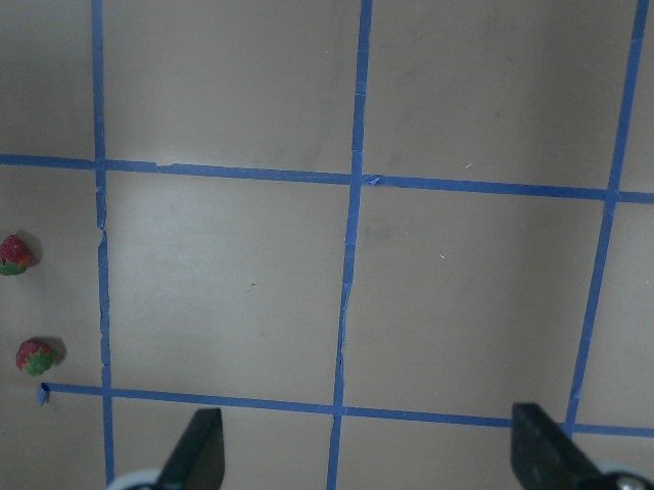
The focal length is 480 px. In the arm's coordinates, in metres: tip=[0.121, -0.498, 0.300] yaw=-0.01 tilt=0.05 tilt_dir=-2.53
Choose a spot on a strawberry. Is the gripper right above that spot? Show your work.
Strawberry: pixel (16, 259)
Spot straight below the gripper: (356, 264)
Gap right in the picture ≈ -0.324 m
Gap up in the picture ≈ 0.012 m
Picture right, in the arm's axes = (cos(yaw), sin(yaw)) = (cos(-0.01), sin(-0.01)) = (1.000, -0.010)
Picture up, in the arm's axes = (-sin(yaw), cos(yaw)) = (0.010, 1.000)
Move = gap right * picture right + gap up * picture up = -0.324 * (1.000, -0.010) + 0.012 * (0.010, 1.000) = (-0.324, 0.015) m
Goal = tip + move = (0.121, -0.498) + (-0.324, 0.015) = (-0.203, -0.483) m
Length of the move = sqrt((-0.324)^2 + 0.015^2) = 0.324 m
Lined up (within 0.02 m)? 0.324 >= 0.02, so no
